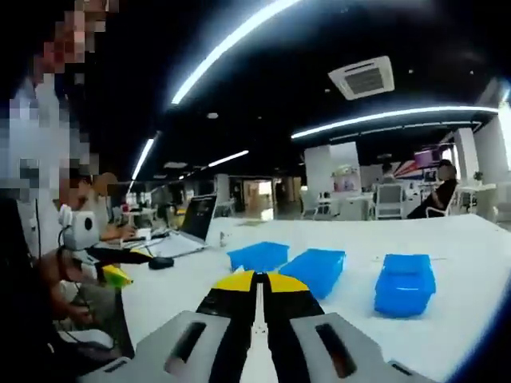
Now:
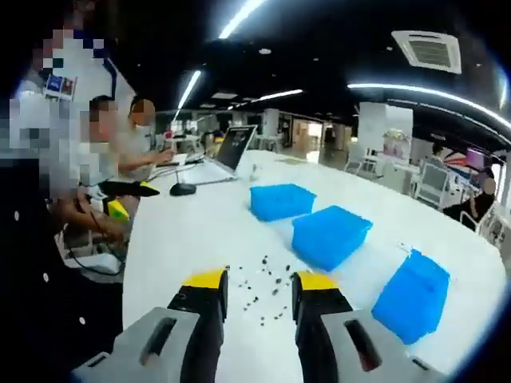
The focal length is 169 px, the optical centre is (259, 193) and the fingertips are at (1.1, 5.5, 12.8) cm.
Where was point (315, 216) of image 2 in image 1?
[294, 262]
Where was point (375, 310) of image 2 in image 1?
[377, 308]
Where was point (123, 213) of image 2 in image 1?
[123, 276]
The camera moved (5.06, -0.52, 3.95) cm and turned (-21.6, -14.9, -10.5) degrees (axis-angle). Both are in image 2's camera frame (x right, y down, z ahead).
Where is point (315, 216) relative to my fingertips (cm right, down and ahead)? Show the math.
Match in image 1: (294, 262)
Lens distortion: too large to triangulate
Depth by eye ≈ 35.8 cm
Right of the camera ≈ 12.5 cm
Down from the camera ≈ 5.2 cm
Offset = (right, down, depth) − fingertips = (12.5, 5.2, 35.8) − (1.1, 5.5, 12.8) = (11.4, -0.3, 23.0) cm
Between the fingers? no
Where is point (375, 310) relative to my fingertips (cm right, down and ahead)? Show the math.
Match in image 1: (377, 308)
Lens distortion: too large to triangulate
Depth by eye ≈ 15.8 cm
Right of the camera ≈ 17.3 cm
Down from the camera ≈ 17.5 cm
Offset = (right, down, depth) − fingertips = (17.3, 17.5, 15.8) − (1.1, 5.5, 12.8) = (16.2, 12.0, 3.0) cm
Between the fingers? no
